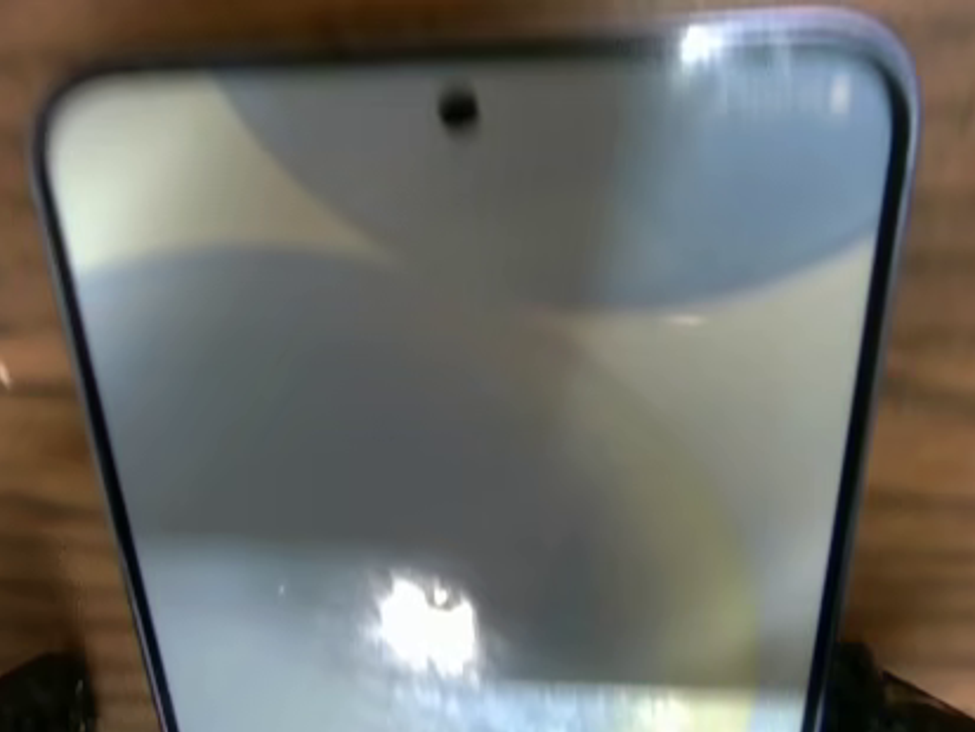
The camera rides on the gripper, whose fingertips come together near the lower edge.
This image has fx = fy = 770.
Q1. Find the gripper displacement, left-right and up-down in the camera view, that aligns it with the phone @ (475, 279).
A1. 0 centimetres to the right; 5 centimetres up

